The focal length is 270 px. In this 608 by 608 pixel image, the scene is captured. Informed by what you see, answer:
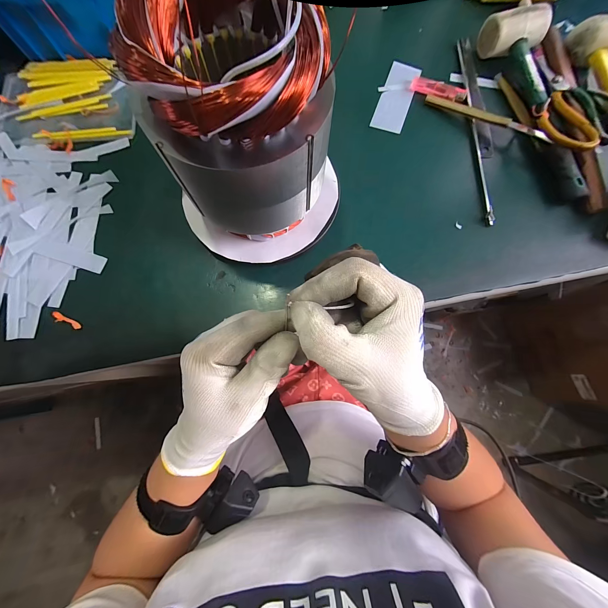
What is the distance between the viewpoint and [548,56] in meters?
0.383

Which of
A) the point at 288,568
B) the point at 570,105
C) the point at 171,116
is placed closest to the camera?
the point at 171,116

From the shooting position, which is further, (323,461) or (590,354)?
(590,354)

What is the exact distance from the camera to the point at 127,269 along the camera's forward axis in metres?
0.329

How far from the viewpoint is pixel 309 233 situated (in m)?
0.328

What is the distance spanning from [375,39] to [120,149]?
0.414 metres

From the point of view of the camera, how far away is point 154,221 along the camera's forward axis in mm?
342

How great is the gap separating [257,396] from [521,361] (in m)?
1.235

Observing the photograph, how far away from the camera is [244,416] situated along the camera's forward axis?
17.9 cm

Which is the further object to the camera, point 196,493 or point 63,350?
point 63,350

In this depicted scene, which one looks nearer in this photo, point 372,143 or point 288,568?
point 288,568

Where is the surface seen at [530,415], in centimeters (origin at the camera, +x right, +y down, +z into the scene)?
(89.4, 44.0, 104.5)

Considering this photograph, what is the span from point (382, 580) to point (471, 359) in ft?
3.544

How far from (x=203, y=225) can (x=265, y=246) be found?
8.1 cm

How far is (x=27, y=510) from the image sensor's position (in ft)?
3.158

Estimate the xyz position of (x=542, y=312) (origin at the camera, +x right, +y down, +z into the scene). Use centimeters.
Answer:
(80.2, 2.9, 89.2)

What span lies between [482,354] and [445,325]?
179mm

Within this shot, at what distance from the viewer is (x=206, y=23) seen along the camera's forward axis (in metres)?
0.208

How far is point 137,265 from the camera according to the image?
1.081ft

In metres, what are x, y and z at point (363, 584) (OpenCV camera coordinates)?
(0.041, 0.195, 0.185)

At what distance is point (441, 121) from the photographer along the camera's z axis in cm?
38.0

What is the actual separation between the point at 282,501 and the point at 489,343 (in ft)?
3.645

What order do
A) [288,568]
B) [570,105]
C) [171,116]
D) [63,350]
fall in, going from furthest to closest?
[570,105] → [63,350] → [288,568] → [171,116]
